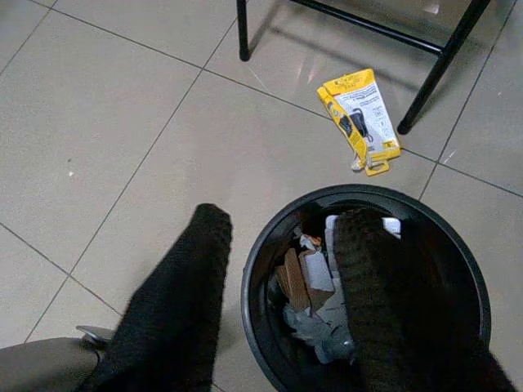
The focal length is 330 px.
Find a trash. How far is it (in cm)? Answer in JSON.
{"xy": [351, 98], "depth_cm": 63.6}
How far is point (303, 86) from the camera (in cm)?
69.4
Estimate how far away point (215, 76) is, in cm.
75.1
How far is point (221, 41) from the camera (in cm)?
77.3
